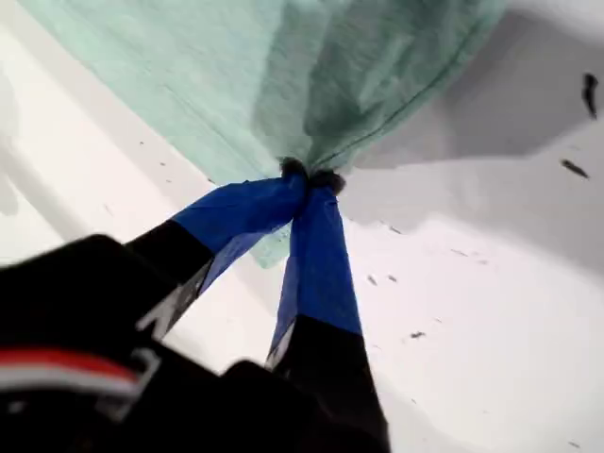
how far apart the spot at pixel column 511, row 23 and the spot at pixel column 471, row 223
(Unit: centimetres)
6 cm
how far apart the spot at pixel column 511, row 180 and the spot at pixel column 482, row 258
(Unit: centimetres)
3 cm
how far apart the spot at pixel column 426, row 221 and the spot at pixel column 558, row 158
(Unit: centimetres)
4 cm
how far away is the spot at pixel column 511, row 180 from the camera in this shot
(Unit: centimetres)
13 cm
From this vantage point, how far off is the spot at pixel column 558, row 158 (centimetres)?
12 cm
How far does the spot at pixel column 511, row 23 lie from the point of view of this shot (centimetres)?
11 cm
